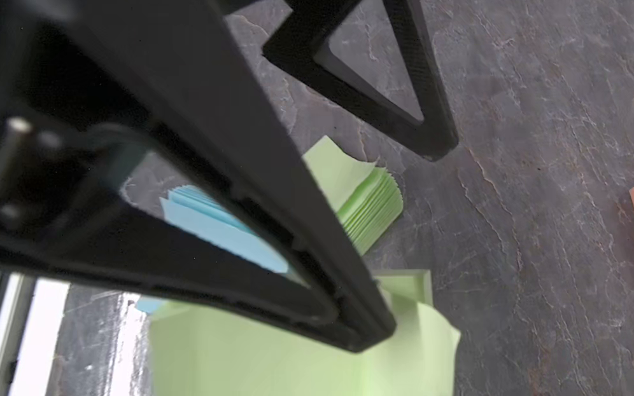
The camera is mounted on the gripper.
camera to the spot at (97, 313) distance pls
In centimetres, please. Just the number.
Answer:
30.8
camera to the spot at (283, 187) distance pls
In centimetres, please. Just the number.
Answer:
8.4
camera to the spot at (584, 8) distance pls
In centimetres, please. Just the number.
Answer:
38.3
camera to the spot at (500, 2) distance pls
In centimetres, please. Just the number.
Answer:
38.5
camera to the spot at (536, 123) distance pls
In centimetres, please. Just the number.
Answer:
34.1
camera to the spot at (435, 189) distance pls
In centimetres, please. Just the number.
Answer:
32.5
